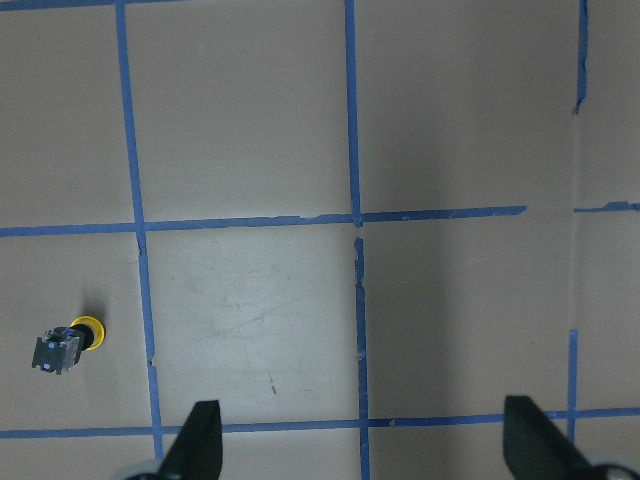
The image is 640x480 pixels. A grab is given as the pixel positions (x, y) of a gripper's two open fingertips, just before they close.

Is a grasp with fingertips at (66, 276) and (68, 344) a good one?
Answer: No

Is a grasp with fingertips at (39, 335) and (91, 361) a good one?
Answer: Yes

